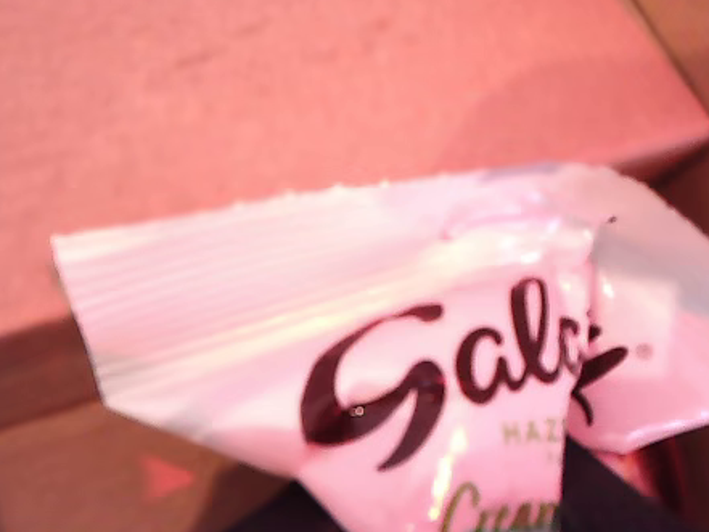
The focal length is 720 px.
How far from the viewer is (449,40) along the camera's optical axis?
0.421 feet

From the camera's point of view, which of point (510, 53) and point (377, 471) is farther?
point (510, 53)

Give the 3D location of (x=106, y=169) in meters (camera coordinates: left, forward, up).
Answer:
(0.038, 0.117, 0.015)

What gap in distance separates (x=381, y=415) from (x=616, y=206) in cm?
4.4

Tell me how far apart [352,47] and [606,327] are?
0.218ft

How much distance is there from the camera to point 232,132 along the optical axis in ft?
0.394

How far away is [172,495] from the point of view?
0.540 feet

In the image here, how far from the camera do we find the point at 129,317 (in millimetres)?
81

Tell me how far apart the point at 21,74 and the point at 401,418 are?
0.086 m

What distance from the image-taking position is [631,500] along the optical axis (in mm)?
91

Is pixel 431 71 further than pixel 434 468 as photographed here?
Yes

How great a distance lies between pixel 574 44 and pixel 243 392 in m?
0.091

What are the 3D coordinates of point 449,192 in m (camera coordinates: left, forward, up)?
(-0.012, 0.092, 0.009)

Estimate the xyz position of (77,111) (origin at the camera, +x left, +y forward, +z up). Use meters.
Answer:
(0.043, 0.120, 0.024)

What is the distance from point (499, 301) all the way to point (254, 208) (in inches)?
1.22

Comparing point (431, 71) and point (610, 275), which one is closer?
point (610, 275)

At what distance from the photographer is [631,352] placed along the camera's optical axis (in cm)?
9.1

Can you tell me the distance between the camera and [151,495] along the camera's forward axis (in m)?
0.164

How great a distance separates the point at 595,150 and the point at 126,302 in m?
0.083

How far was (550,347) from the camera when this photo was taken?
83mm

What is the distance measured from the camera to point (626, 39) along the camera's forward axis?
0.430 ft
